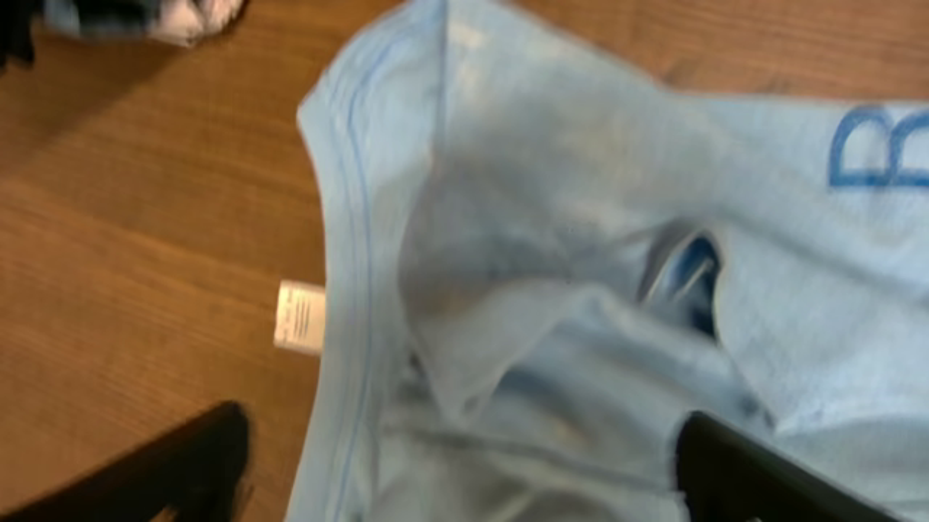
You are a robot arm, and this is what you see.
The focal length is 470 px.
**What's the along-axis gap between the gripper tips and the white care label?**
approximately 0.101 meters

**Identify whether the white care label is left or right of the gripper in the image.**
left

